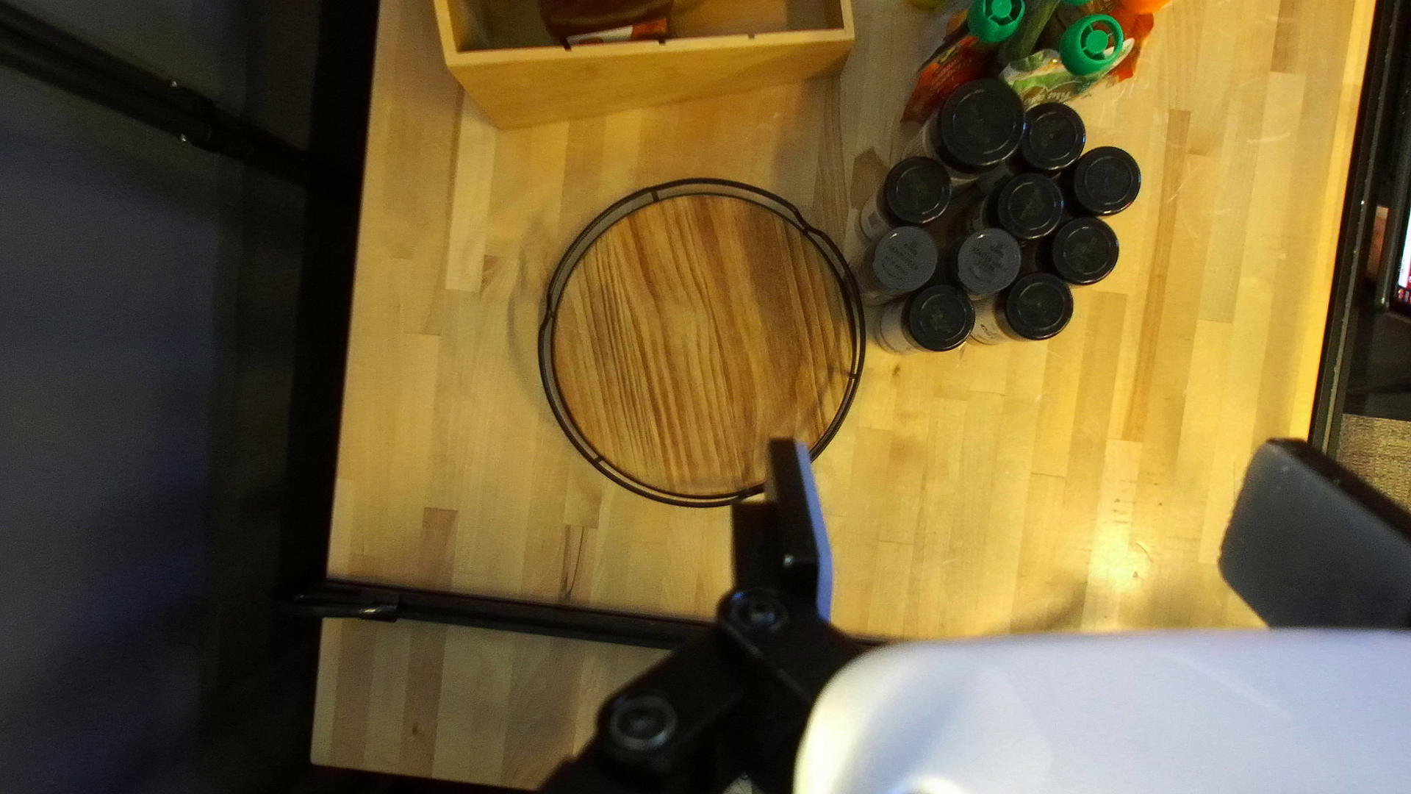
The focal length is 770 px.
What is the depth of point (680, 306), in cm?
58.5
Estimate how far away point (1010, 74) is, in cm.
48.7
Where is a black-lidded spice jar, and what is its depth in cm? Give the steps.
Location: (928, 318)
Endpoints: (923, 289), (926, 351)
Size in pixels = √((926 − 923)² + (351 − 289)²) = 62 px
Actual size ≈ 4.0 cm
Depth = focal length × actual size ÷ size in pixels = 770 × 4.0 ÷ 62 = 49.7 cm
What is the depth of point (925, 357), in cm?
60.9
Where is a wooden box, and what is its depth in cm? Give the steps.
Location: (747, 45)
Endpoints: (447, 64), (841, 64)
Size in pixels = 841 − 447 = 394 px
Actual size ≈ 28.2 cm
Depth = focal length × actual size ÷ size in pixels = 770 × 28.2 ÷ 394 = 55.1 cm
